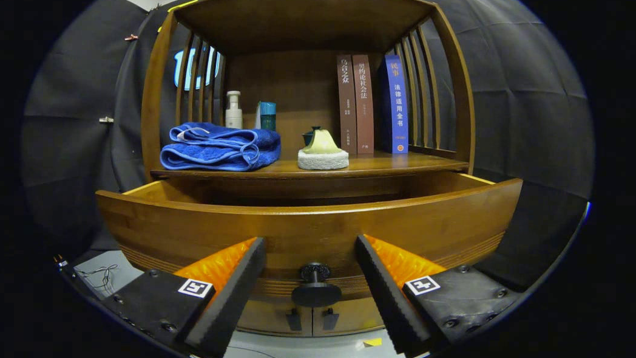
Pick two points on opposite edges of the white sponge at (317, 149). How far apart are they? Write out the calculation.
Physical size ~ 6.1 cm
Endpoints: (300, 149), (342, 149)
Apparent size = 342 - 300 = 42 px
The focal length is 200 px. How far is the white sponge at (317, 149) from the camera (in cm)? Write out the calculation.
Distance = focal length * physical size / apparent size = 200 * 6.1 / 42 = 29.0 cm
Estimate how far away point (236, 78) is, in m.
0.552
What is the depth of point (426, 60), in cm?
32.5
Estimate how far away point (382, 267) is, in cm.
9.1
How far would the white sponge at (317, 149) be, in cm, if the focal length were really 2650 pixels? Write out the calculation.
Distance = focal length * physical size / apparent size = 2650 * 6.1 / 42 = 384.9 cm
